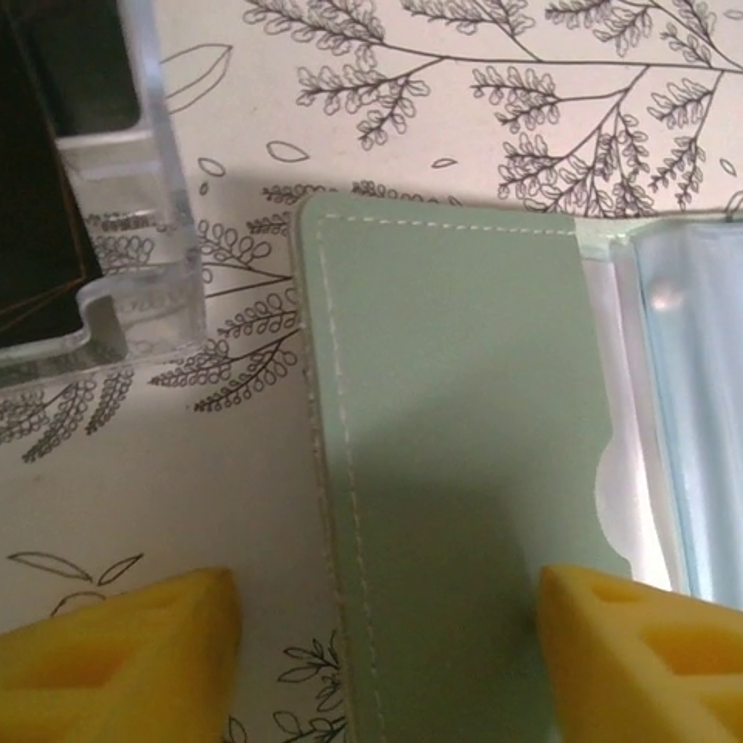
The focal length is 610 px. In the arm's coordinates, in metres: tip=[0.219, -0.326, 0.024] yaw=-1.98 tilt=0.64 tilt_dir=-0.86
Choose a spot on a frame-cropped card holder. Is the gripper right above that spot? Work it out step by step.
Frame-cropped card holder: pixel (466, 466)
Spot straight below the gripper: (389, 593)
Error right in the picture ~ 0.009 m
Error up in the picture ~ 0.019 m
Picture right, in the arm's axes = (cos(yaw), sin(yaw)) = (cos(-1.98), sin(-1.98)) = (-0.398, -0.917)
Picture up, in the arm's axes = (-sin(yaw), cos(yaw)) = (0.917, -0.398)
Move = error right * picture right + error up * picture up = 0.009 * (-0.398, -0.917) + 0.019 * (0.917, -0.398) = (0.014, -0.016) m
Goal = tip + move = (0.219, -0.326) + (0.014, -0.016) = (0.233, -0.342) m
Length of the move = sqrt(0.014**2 + (-0.016)**2) = 0.021 m
Lined up (within 0.02 m)? 0.021 >= 0.02, so no
